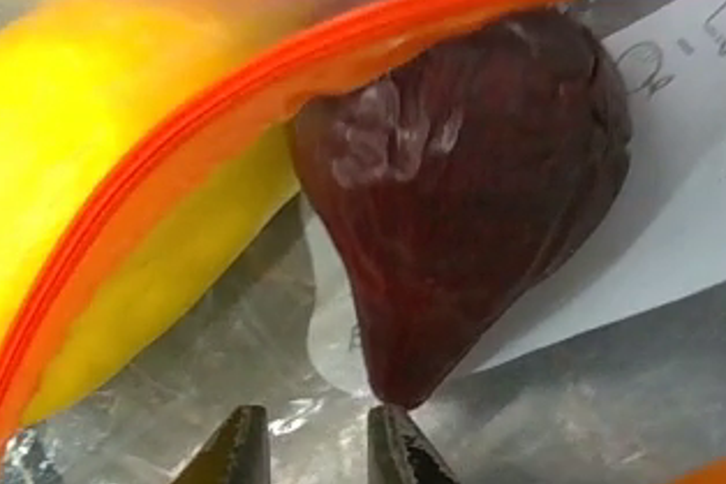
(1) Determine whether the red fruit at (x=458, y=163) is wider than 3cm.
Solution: yes
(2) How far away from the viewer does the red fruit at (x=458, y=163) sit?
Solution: around 13.6cm
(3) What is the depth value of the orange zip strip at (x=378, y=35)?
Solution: around 13.7cm
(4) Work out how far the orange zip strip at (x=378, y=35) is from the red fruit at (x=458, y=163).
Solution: around 2.1cm
